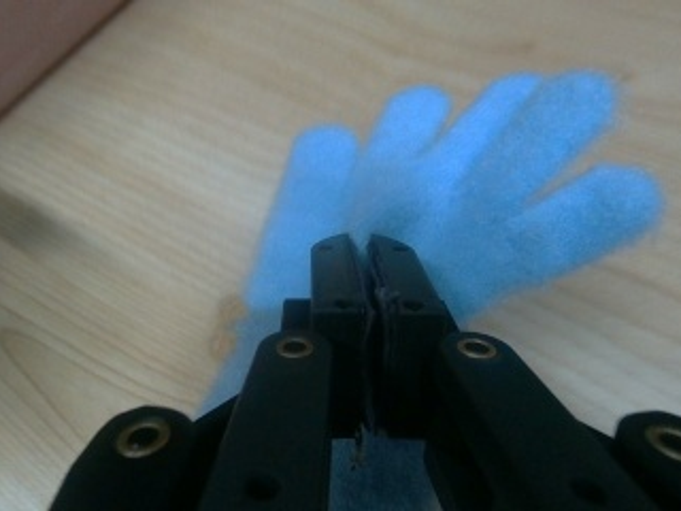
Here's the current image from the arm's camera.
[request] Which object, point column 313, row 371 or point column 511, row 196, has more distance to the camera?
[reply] That would be point column 511, row 196.
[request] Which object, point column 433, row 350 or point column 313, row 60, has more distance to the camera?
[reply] That would be point column 313, row 60.
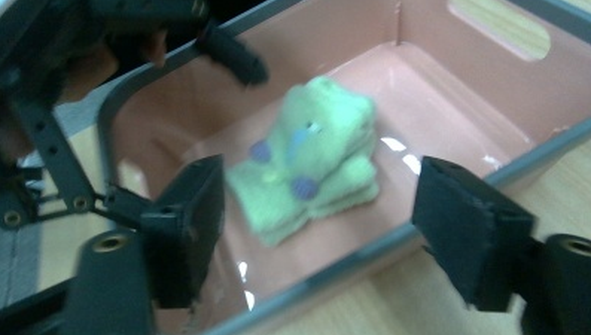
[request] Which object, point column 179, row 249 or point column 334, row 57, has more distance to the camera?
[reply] That would be point column 334, row 57.
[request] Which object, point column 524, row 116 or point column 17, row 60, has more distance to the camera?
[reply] That would be point column 524, row 116.
